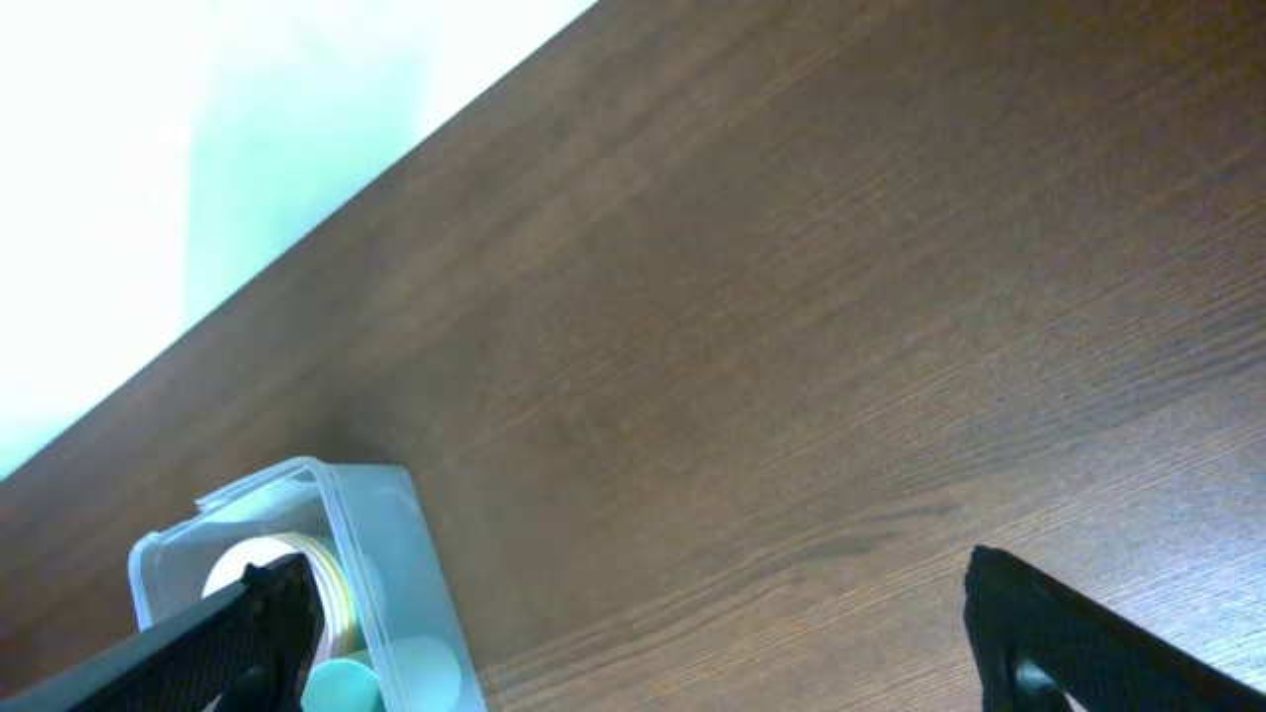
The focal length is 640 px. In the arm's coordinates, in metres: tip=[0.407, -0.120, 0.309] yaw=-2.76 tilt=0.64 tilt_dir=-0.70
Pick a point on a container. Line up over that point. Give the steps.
Container: pixel (345, 503)
Where the gripper would land: (801, 474)
Gap right in the image ≈ -0.267 m
Gap up in the image ≈ -0.019 m
Image right, in the arm's axes = (cos(yaw), sin(yaw)) = (cos(-2.76), sin(-2.76)) = (-0.928, -0.372)
Image up, in the arm's axes = (-sin(yaw), cos(yaw)) = (0.372, -0.928)
Move = gap right × image right + gap up × image up = -0.267 × (-0.928, -0.372) + (-0.019) × (0.372, -0.928) = (0.241, 0.117) m
Target = tip + move = (0.407, -0.120) + (0.241, 0.117) = (0.648, -0.003) m
Distance to move = √(0.241² + 0.117²) = 0.268 m
Already lined up (within 0.02 m)? 0.268 ≥ 0.02, so no
